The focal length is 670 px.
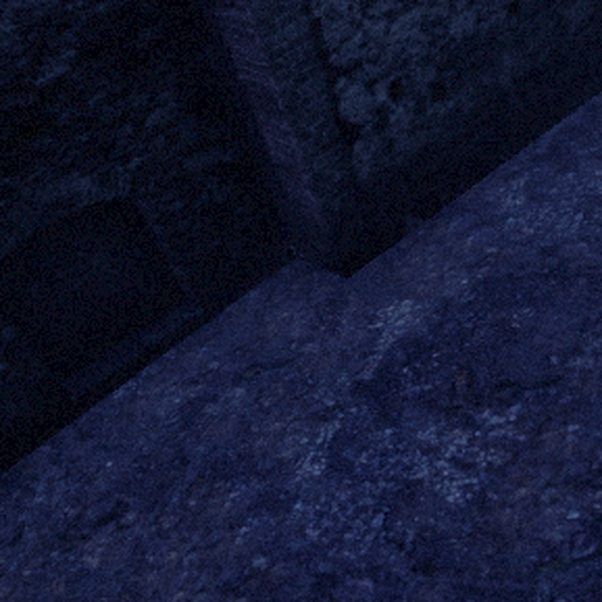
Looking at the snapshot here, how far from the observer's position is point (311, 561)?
375cm

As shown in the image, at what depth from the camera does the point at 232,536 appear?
412 cm

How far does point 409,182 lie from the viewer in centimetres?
630

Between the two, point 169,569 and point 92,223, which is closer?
point 169,569

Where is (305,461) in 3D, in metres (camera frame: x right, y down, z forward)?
(0.03, 1.12, 4.46)

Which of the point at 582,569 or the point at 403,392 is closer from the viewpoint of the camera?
the point at 582,569

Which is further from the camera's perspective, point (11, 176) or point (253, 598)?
point (11, 176)

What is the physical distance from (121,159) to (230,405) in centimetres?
207

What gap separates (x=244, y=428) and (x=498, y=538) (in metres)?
2.18

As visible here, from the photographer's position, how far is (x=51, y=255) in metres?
5.84

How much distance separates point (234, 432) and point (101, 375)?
5.41 feet

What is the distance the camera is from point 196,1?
5.67 m

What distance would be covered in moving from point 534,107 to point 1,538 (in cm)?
619

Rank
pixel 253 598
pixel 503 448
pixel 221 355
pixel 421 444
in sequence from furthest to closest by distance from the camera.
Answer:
pixel 221 355
pixel 421 444
pixel 503 448
pixel 253 598

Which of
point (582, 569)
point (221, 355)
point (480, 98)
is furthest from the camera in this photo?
point (480, 98)

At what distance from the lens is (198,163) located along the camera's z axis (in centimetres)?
600

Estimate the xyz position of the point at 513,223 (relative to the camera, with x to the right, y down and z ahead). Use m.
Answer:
(1.87, -0.62, 5.98)

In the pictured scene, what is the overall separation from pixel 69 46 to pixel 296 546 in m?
3.79

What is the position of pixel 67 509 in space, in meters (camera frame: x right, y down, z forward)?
(-1.75, 1.59, 4.91)

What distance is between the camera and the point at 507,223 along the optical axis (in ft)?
19.7

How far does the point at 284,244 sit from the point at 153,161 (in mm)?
1520

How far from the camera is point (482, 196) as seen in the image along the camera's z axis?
655 centimetres

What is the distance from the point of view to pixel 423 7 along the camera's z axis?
19.3 feet
